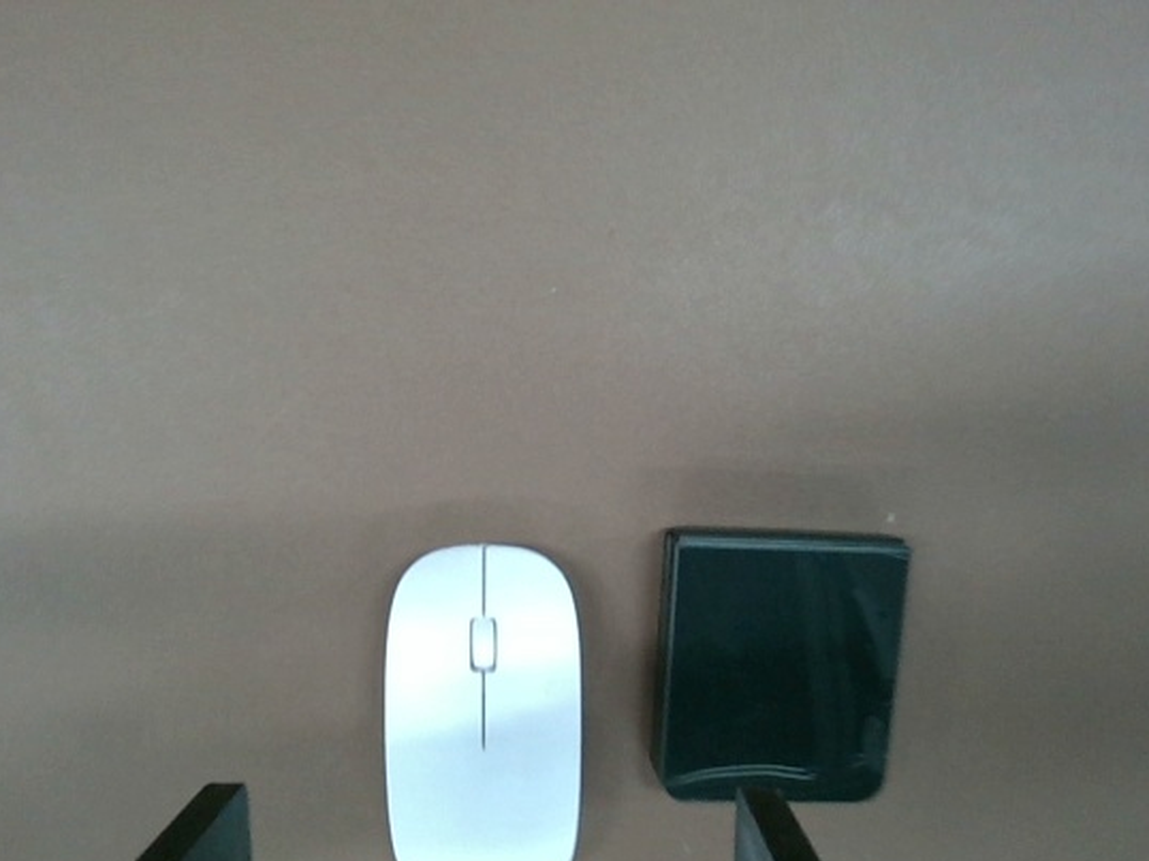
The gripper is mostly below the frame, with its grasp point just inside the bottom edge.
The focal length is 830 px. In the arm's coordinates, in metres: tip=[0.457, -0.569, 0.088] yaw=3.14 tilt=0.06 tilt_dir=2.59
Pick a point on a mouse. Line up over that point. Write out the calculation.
Mouse: pixel (483, 631)
Where the gripper would land: (496, 714)
Error right in the image ~ -0.003 m
Error up in the image ~ 0.024 m
Image right, in the arm's axes = (cos(yaw), sin(yaw)) = (cos(3.14), sin(3.14)) = (-1.000, 0.002)
Image up, in the arm's axes = (-sin(yaw), cos(yaw)) = (-0.002, -1.000)
Move = error right * image right + error up * image up = -0.003 * (-1.000, 0.002) + 0.024 * (-0.002, -1.000) = (0.003, -0.024) m
Goal = tip + move = (0.457, -0.569) + (0.003, -0.024) = (0.460, -0.593) m
Length of the move = sqrt(0.003**2 + (-0.024)**2) = 0.024 m
Lined up before the move (within 0.02 m)? 0.024 >= 0.02, so no
